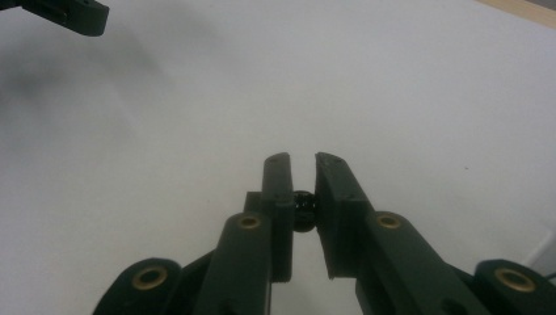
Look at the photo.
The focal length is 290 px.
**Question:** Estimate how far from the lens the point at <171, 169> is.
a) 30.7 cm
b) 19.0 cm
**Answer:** b)

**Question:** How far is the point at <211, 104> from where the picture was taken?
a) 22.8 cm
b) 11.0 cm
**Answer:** a)

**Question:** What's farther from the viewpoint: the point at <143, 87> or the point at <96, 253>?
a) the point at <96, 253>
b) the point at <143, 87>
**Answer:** b)

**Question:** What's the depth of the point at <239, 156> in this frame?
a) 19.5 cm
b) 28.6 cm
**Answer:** a)

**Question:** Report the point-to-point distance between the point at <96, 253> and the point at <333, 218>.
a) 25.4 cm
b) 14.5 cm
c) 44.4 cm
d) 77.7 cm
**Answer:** b)

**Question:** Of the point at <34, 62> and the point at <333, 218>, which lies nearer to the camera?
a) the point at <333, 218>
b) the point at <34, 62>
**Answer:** a)

